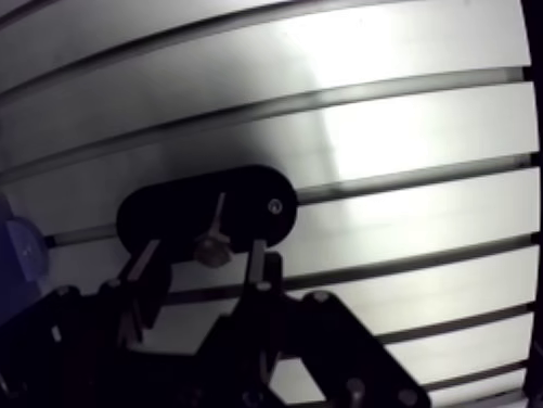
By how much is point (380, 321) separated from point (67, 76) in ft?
0.799

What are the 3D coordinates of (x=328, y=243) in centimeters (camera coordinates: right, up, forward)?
(3.2, -2.2, 23.1)

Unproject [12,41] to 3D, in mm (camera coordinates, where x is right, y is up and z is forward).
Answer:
(-165, 104, 212)

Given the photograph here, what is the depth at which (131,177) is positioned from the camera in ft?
0.753

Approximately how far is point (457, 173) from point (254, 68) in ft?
0.413

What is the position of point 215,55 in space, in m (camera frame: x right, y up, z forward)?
(-0.030, 0.078, 0.207)

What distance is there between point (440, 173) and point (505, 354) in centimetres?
14.1

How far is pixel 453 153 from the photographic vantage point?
0.687 feet

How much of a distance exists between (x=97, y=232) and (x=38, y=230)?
44 millimetres

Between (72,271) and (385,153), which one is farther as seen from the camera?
(72,271)

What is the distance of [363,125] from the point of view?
8.29 inches

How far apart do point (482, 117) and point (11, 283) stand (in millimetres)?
305

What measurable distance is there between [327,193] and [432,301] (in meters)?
0.094

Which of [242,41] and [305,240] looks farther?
[305,240]

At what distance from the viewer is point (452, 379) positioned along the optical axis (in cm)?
25.5

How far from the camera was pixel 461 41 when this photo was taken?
0.192 metres

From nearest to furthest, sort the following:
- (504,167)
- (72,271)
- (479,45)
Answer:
1. (479,45)
2. (504,167)
3. (72,271)

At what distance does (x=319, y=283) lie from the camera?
0.795ft

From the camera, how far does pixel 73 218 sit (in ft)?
0.790

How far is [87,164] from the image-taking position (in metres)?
0.230

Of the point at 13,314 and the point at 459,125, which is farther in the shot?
the point at 13,314

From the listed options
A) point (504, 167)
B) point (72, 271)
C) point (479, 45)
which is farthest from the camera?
point (72, 271)

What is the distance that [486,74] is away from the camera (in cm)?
20.2
